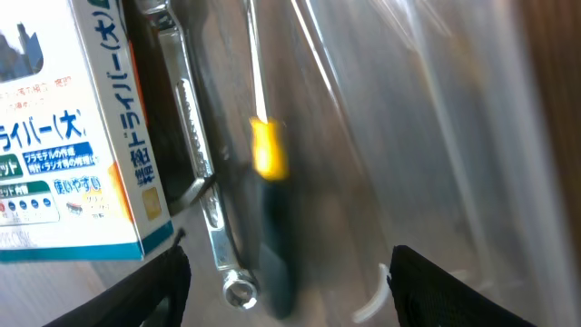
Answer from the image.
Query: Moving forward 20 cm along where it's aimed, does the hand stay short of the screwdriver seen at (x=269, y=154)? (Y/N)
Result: N.
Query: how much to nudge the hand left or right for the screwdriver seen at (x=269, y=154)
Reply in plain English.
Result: 0.9 cm to the left.
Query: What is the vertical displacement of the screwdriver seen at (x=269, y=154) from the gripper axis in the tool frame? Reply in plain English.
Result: Looks like 1.4 cm up.
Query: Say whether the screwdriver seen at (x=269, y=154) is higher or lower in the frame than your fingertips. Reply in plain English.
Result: The screwdriver seen at (x=269, y=154) is higher in the frame.
